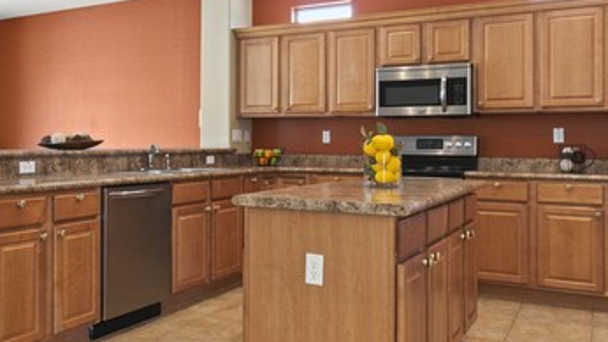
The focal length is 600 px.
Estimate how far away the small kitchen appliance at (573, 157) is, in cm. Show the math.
Edge pixels: (558, 159), (592, 159)
Real span ~ 25.4 cm
Apparent span = 592 - 558 = 34 px
Distance = focal length * real span / apparent span = 600 * 25.4 / 34 = 448.2 cm
